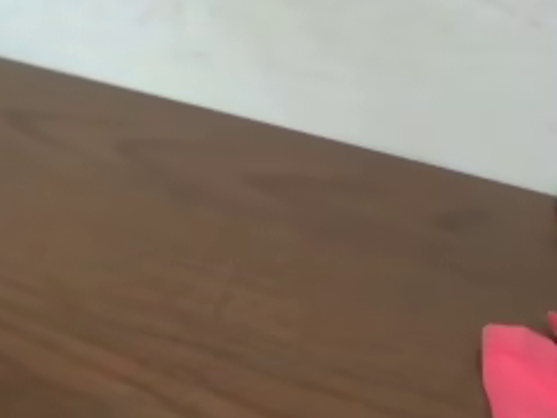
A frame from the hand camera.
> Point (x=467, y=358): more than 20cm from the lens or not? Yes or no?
Yes.
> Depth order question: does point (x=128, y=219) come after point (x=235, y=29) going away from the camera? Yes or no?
No.
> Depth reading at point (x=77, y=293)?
~39.7cm.
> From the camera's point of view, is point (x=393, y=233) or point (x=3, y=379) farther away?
Point (x=393, y=233).
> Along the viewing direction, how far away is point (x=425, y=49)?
~57.5cm.
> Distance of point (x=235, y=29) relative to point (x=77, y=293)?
~29.0cm.
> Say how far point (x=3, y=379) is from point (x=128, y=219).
~15.5cm.
